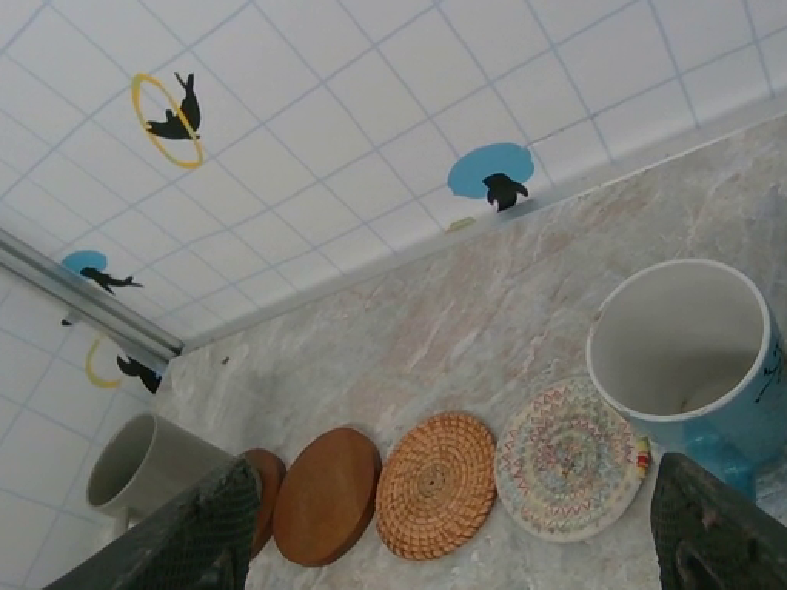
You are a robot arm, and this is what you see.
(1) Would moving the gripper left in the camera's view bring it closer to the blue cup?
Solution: No.
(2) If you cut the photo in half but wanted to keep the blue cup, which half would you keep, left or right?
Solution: Right.
